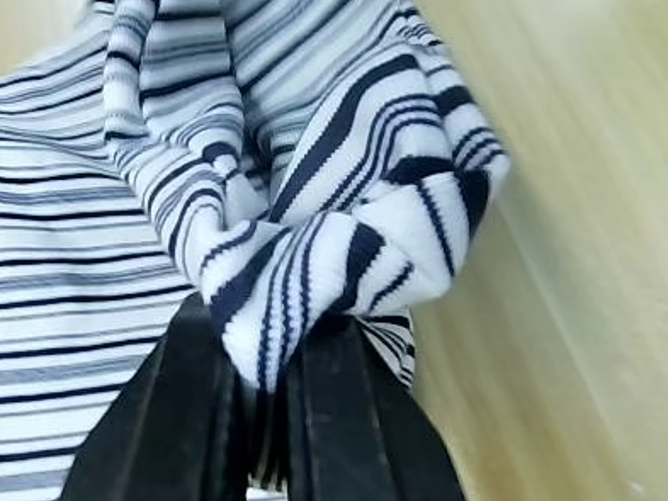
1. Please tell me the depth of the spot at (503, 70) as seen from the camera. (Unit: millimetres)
208
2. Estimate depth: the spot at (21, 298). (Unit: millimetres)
180
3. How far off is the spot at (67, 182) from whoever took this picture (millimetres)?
196
